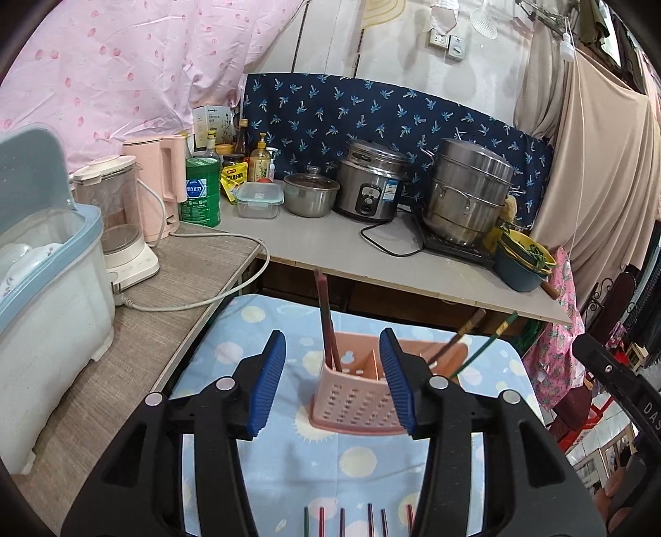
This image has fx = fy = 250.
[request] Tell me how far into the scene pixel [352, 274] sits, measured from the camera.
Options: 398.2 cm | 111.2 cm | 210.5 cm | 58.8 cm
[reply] 58.8 cm
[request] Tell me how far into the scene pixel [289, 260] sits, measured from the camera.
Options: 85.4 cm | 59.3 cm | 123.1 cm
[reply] 59.3 cm
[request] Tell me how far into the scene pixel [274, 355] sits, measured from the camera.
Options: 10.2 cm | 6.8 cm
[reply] 10.2 cm
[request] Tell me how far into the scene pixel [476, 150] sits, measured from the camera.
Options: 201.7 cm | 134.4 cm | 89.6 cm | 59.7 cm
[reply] 59.7 cm
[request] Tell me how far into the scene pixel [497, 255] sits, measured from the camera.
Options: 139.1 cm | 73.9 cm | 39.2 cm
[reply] 73.9 cm
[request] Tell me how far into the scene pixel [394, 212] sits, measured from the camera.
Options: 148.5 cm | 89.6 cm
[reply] 89.6 cm
